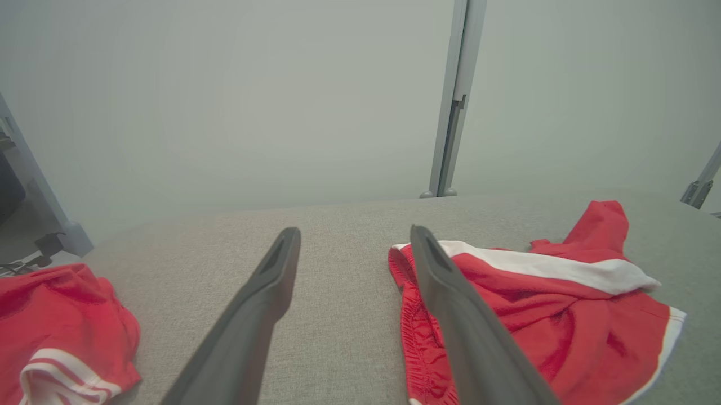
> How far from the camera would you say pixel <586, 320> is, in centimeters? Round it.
23 cm.
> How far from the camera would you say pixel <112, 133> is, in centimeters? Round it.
59 cm.
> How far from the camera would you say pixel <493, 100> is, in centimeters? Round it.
71 cm.
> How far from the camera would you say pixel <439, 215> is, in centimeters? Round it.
44 cm.
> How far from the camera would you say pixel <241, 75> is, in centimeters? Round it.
59 cm.
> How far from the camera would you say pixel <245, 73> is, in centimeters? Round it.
59 cm.
